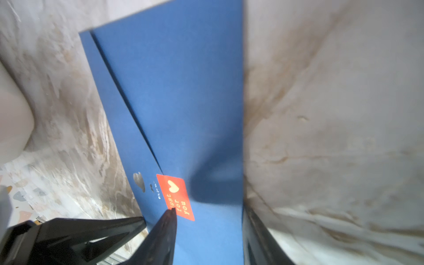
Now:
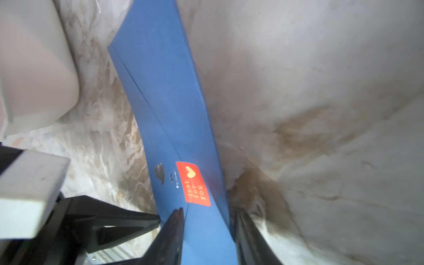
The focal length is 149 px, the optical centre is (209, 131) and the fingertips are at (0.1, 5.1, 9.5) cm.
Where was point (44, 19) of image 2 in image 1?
out of view
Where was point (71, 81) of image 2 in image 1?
[20, 104]
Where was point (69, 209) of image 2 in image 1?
[38, 236]
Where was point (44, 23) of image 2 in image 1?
out of view
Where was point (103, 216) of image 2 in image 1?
[79, 234]
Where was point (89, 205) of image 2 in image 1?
[62, 226]
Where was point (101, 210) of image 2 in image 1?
[76, 228]
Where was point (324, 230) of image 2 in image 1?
[282, 193]
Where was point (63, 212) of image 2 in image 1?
[32, 242]
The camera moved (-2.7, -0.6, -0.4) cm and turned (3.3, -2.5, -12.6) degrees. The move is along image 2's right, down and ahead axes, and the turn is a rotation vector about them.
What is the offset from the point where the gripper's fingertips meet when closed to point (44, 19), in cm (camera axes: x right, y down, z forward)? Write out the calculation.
Match in image 1: out of view, so can't triangulate
Depth ≈ 16.0 cm
Right of the camera ≈ -17.9 cm
Down from the camera ≈ -11.2 cm
From the fingertips = (right, down, depth) - fingertips = (-17.9, -11.2, 16.0) - (0.1, 5.1, 9.5) = (-18.0, -16.3, 6.5) cm
Is that point where the fingertips would close? no
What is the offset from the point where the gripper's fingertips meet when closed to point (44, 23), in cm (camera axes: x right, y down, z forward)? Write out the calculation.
Match in image 1: out of view, so can't triangulate
Depth ≈ 16.0 cm
Right of the camera ≈ -17.8 cm
Down from the camera ≈ -10.8 cm
From the fingertips = (right, down, depth) - fingertips = (-17.8, -10.8, 16.0) - (0.1, 5.1, 9.5) = (-17.9, -15.9, 6.5) cm
Is that point where the fingertips would close? no
